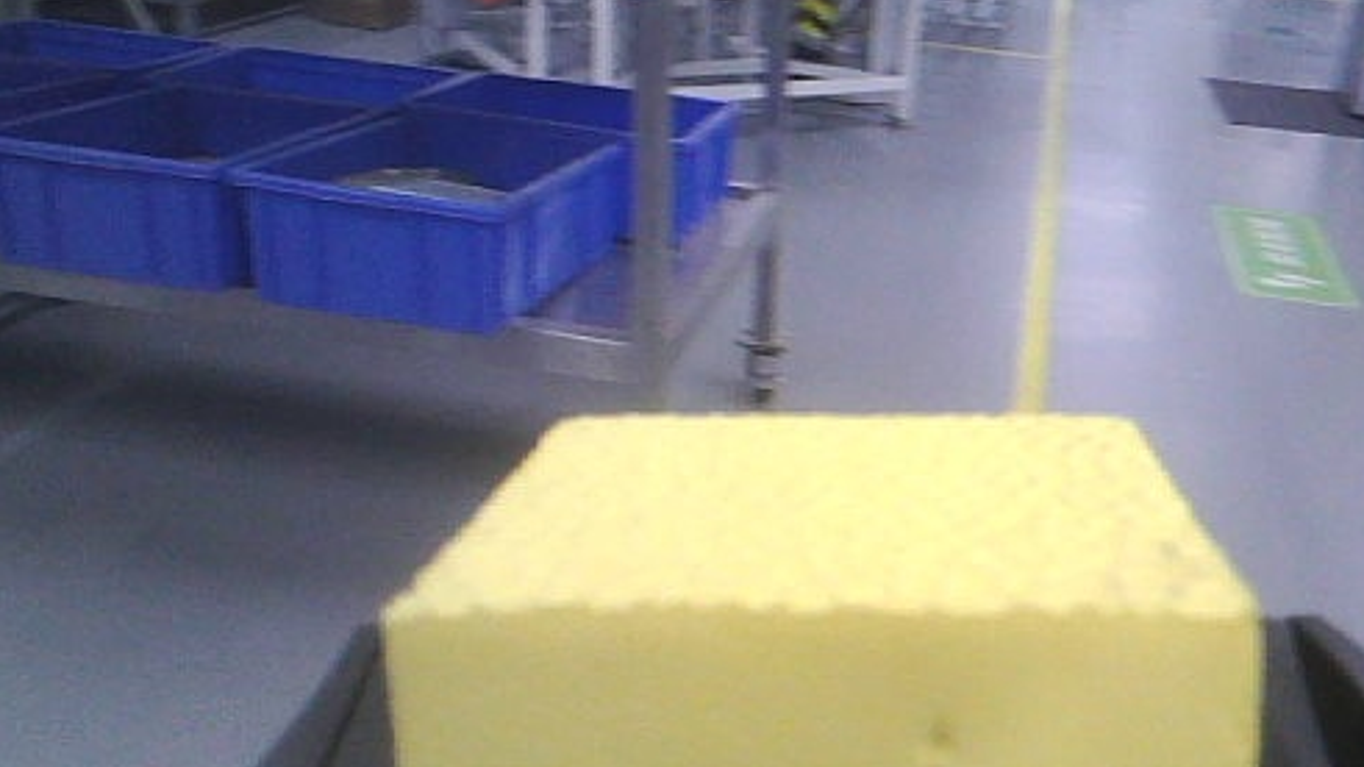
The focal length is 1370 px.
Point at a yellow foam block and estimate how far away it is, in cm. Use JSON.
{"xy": [826, 751], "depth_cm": 7.6}
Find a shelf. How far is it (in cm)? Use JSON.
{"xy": [645, 109], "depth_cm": 170.2}
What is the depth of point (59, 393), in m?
2.48
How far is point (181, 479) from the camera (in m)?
2.28
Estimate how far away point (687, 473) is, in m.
0.09
